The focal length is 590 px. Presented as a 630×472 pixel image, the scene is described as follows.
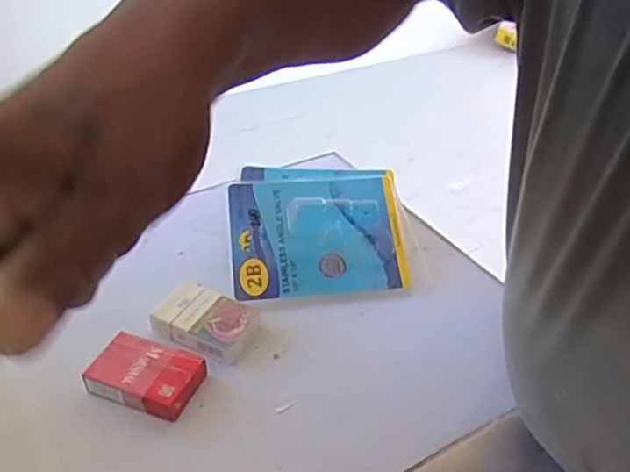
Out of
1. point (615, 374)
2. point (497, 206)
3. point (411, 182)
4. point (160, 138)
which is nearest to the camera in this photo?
point (160, 138)

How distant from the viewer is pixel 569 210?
0.289 m

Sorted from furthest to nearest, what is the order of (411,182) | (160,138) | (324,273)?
(411,182), (324,273), (160,138)

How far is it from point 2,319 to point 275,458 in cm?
32.8

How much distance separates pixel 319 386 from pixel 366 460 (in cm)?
8.1

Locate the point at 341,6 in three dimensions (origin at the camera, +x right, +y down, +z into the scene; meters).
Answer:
(0.015, -0.124, 0.320)

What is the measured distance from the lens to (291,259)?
2.017 feet

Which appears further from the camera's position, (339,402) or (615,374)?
(339,402)

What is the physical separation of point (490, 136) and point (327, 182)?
1.897 metres

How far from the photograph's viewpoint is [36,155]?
0.188m

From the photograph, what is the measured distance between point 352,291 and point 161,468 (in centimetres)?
24.9

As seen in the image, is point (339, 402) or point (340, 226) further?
point (340, 226)

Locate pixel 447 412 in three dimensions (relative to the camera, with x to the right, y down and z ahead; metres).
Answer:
(0.112, 0.149, 0.498)

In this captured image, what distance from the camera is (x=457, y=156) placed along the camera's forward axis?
2.403 meters

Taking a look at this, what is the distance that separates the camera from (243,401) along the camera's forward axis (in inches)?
19.94

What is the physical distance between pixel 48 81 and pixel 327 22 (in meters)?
0.155

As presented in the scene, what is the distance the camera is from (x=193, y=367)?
0.510 metres

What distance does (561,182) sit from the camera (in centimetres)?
29.0

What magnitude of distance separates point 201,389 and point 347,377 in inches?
5.09

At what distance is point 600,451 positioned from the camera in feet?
1.046

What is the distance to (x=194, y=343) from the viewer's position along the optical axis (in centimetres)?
55.1

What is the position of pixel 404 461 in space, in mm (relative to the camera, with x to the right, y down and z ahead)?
(70, 176, 462)

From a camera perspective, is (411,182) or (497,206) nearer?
(497,206)
